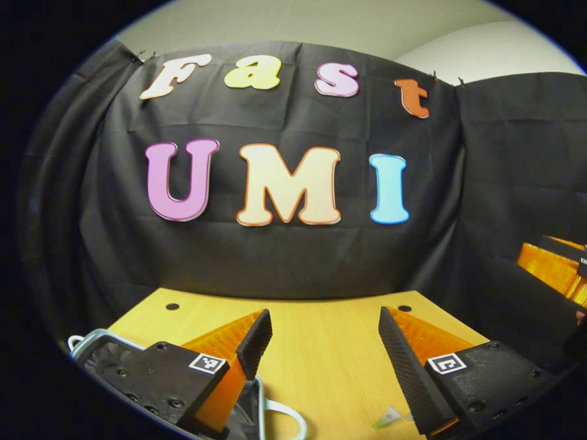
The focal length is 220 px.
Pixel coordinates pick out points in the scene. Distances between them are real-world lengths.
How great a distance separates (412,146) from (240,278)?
834mm

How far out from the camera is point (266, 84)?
0.593 m

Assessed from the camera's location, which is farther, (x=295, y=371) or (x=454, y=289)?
(x=454, y=289)

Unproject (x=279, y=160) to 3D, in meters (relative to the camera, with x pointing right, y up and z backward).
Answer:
(-0.045, 0.203, -0.625)

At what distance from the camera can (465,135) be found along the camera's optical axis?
630 mm

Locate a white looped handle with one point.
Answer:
(288, 427)

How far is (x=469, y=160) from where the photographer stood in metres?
0.627

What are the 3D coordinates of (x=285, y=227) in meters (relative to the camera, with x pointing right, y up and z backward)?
(-0.027, -0.029, -0.682)

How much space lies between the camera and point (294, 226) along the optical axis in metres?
0.684

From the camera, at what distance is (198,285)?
2.215 feet

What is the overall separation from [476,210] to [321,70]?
2.826 feet

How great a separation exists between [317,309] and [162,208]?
0.631 meters

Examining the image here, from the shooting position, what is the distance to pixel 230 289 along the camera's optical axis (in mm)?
692

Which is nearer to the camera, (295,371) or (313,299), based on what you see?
(295,371)

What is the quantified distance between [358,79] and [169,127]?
723 millimetres

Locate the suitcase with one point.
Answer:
(102, 351)

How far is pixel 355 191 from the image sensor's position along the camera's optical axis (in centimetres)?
67.8

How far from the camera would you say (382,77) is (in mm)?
638

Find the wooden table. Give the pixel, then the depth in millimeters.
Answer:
(328, 377), 328 millimeters
